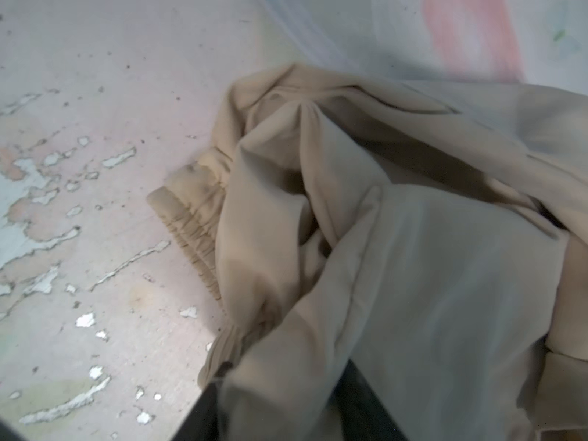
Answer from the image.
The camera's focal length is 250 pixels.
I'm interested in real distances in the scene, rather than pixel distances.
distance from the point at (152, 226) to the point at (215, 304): 53 millimetres
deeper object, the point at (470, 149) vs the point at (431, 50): The point at (431, 50)
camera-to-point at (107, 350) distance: 121 millimetres
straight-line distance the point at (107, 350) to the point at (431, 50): 270 millimetres
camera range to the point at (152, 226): 128 millimetres
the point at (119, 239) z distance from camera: 123 millimetres
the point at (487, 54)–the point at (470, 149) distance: 129 millimetres
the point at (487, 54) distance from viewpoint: 204 millimetres
